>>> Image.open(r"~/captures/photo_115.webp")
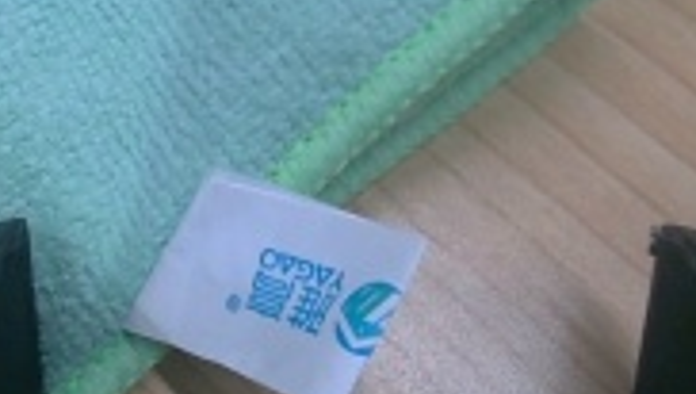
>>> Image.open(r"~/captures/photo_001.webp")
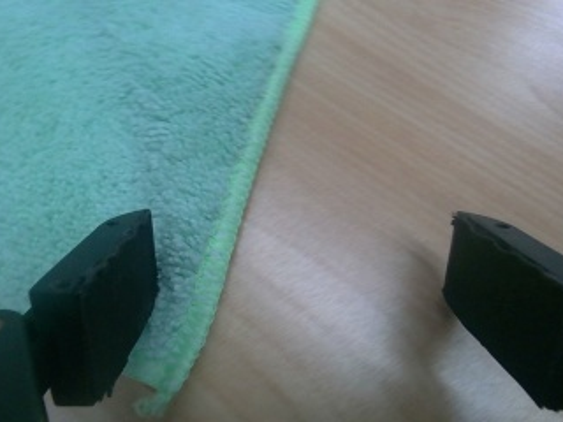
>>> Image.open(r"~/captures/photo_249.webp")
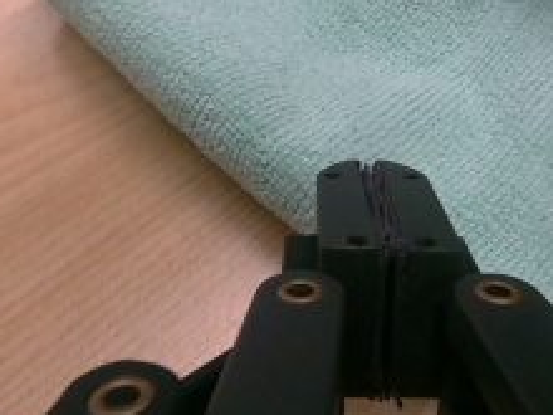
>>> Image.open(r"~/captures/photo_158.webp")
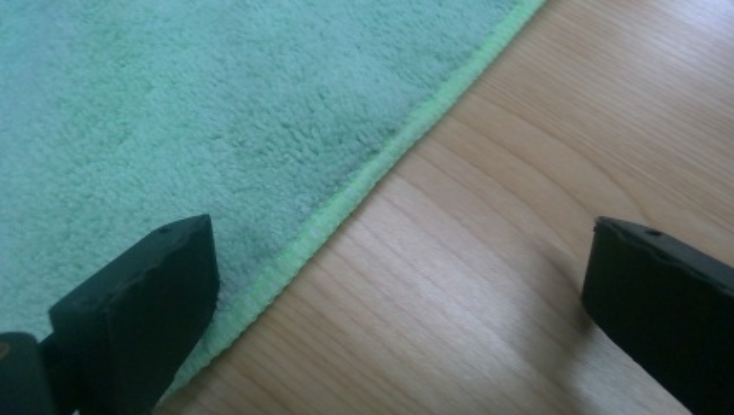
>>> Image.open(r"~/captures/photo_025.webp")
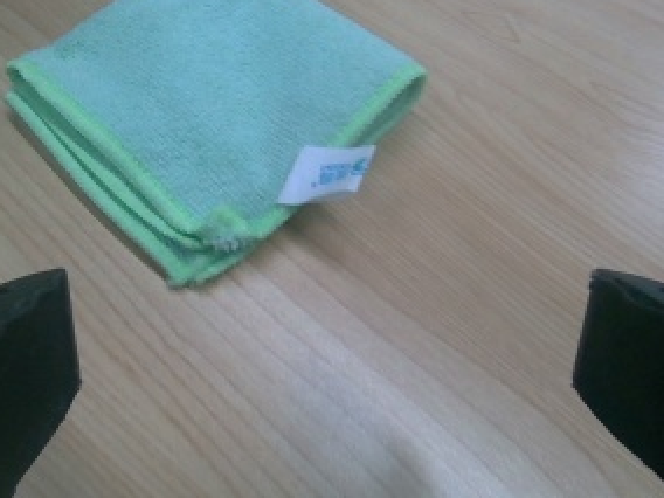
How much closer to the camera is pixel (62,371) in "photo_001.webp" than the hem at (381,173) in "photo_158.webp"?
0.052 m
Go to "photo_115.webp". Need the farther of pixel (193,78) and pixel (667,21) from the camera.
pixel (667,21)
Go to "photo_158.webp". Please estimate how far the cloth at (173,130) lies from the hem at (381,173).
about 0.063 m
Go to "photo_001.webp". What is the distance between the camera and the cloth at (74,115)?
about 0.122 m
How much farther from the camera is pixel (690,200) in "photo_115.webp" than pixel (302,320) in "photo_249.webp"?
0.053 m
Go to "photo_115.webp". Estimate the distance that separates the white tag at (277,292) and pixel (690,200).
about 0.066 m
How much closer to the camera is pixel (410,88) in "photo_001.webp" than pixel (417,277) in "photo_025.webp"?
0.048 m
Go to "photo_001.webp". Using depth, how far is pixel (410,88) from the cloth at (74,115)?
about 0.113 m
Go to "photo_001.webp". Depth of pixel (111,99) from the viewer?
about 0.125 m
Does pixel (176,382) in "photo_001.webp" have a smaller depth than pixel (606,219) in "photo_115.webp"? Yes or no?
yes
